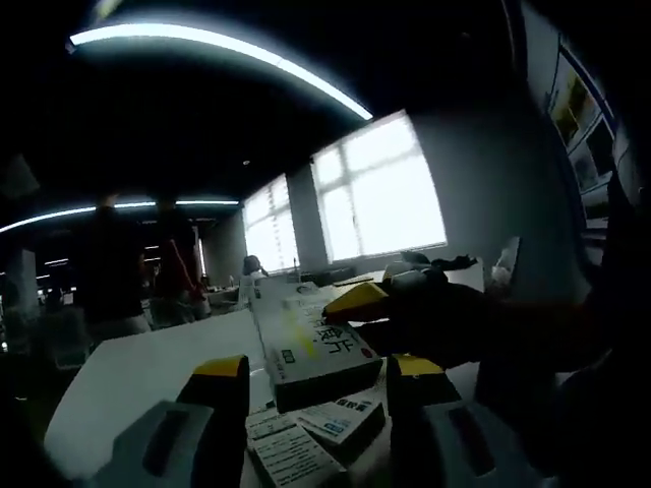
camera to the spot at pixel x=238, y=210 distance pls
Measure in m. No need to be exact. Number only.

5.19

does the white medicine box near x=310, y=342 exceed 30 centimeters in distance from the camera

No.

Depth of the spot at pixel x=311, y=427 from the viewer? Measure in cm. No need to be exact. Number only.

17

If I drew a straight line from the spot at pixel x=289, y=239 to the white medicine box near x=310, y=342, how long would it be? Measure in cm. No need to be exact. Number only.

399

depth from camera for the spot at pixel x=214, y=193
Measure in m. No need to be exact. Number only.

4.36

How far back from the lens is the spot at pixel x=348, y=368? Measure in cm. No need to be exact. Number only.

10

